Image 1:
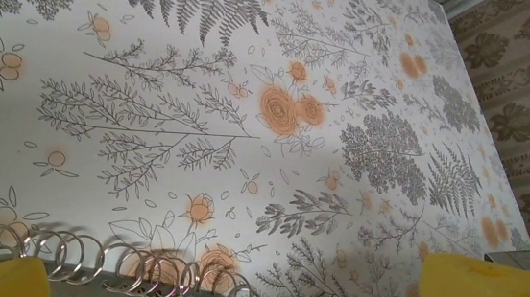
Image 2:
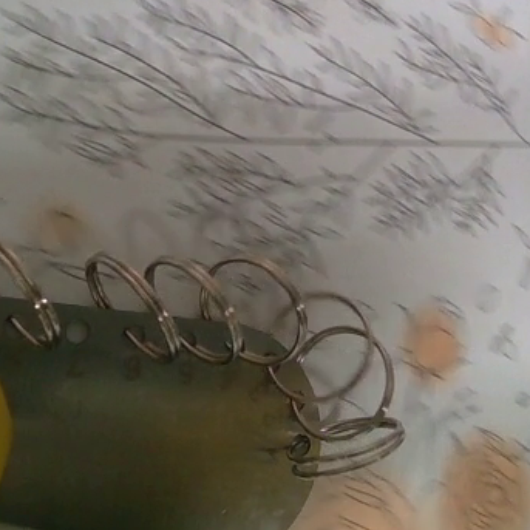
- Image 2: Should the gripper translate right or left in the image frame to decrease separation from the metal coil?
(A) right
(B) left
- A
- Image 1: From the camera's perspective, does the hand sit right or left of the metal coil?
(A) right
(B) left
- A
